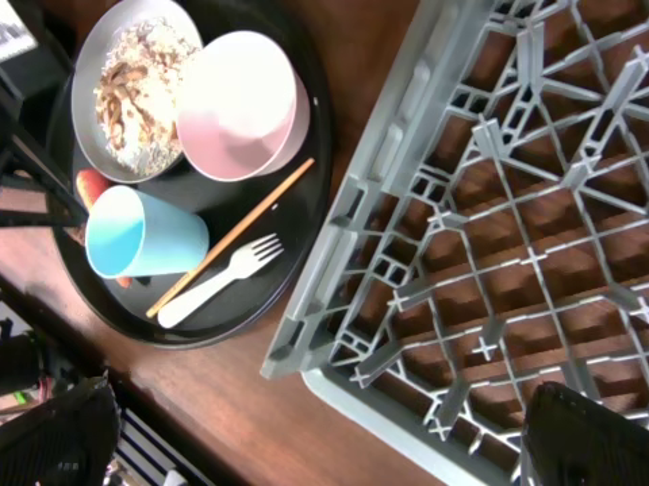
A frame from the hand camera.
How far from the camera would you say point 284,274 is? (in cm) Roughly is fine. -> 38 cm.
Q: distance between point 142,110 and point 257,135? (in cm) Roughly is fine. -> 14 cm.
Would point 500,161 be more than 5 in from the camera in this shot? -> Yep.
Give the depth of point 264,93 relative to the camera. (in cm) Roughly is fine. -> 40 cm.
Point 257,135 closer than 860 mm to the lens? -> Yep.
